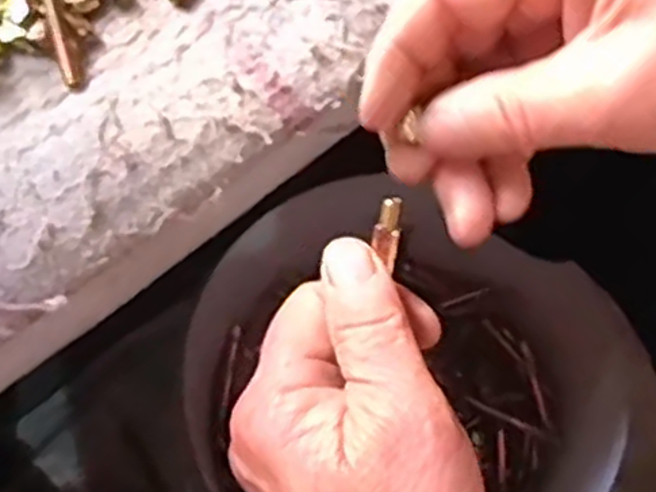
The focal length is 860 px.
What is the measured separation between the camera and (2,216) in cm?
25.3

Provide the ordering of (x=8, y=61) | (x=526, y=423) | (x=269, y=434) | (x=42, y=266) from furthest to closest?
(x=526, y=423) > (x=8, y=61) > (x=42, y=266) > (x=269, y=434)

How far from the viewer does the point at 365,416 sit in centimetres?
21.0

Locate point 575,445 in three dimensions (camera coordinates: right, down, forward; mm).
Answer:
(164, 132, 573)

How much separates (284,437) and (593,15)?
12.9cm

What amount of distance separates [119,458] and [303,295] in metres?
0.527

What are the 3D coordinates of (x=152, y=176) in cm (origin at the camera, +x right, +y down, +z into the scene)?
(-5.4, -2.1, 26.2)

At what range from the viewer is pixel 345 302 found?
0.229 metres

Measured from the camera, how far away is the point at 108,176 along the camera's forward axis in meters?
0.260

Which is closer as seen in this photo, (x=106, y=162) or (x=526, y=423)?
(x=106, y=162)

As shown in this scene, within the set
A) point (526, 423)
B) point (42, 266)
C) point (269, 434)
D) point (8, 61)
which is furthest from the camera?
point (526, 423)

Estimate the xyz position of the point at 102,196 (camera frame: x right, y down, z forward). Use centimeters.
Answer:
(-6.8, -1.5, 25.8)

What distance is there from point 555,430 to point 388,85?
0.401 m

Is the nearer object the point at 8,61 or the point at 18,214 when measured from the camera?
the point at 18,214

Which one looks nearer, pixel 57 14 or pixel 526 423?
pixel 57 14

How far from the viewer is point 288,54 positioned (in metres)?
0.279

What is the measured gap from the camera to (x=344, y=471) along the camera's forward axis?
205 millimetres

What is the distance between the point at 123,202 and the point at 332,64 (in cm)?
8.1

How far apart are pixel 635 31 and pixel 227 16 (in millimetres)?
136

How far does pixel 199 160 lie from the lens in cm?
26.6

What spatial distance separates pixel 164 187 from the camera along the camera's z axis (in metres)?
0.263

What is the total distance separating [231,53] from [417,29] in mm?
77

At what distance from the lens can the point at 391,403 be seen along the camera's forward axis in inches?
8.22
